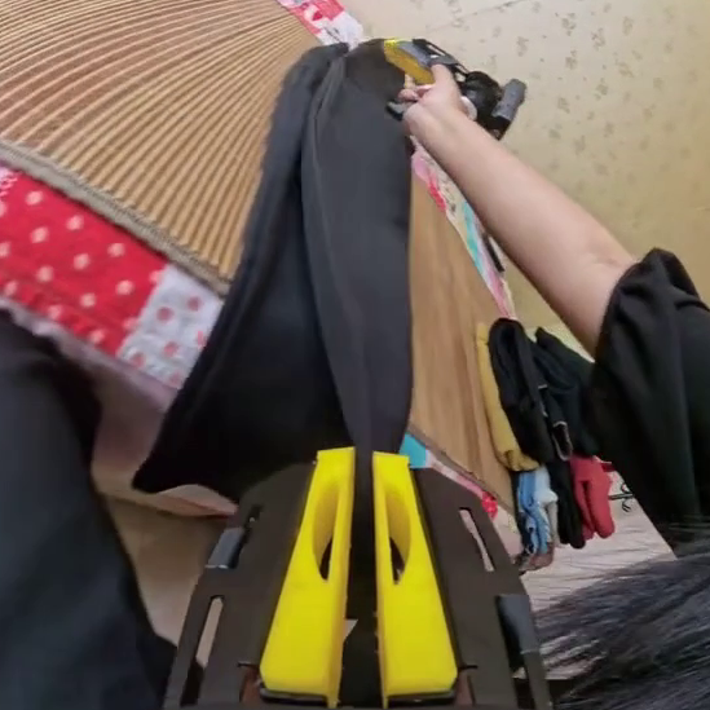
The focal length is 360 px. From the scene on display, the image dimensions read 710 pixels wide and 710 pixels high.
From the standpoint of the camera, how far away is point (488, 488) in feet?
2.276

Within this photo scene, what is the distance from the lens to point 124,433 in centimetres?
31.0

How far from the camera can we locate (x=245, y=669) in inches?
1.90

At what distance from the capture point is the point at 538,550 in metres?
0.841

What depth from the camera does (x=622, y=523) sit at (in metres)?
1.977
